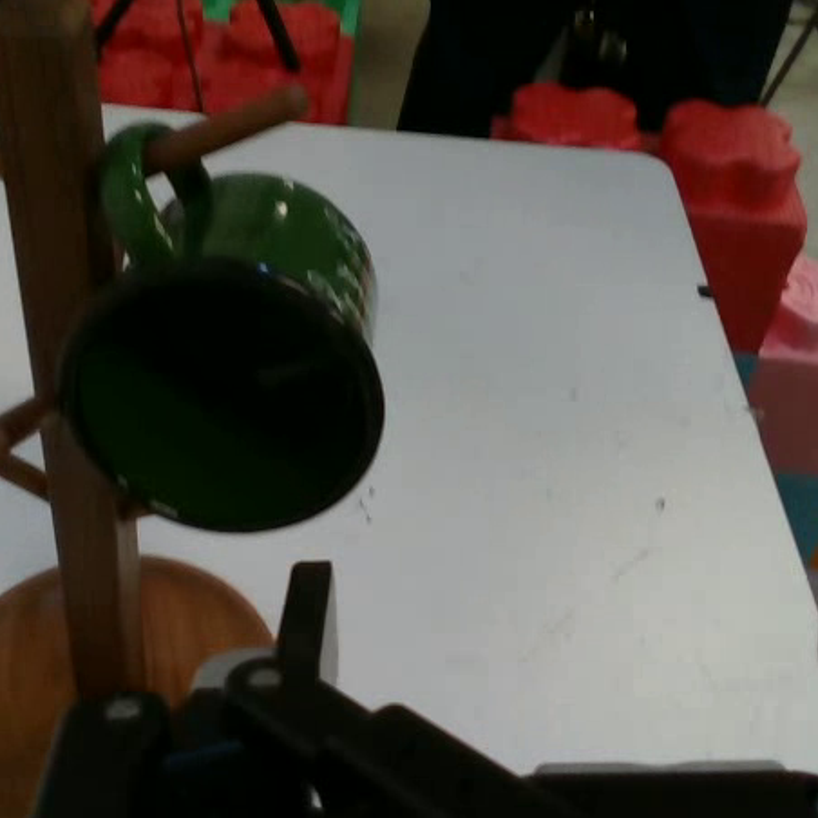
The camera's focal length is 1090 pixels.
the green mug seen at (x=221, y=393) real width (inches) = 3.0
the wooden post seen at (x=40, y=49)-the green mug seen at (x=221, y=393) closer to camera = wooden post
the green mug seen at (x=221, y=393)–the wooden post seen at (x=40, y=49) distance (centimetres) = 12.6
